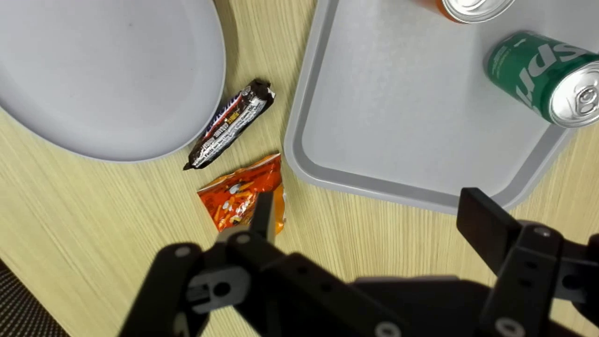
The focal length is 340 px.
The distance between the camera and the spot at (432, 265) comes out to 50.6cm.
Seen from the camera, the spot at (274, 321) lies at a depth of 9.8cm.
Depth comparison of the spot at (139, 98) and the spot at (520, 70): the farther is the spot at (139, 98).
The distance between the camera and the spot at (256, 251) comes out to 10.4cm.
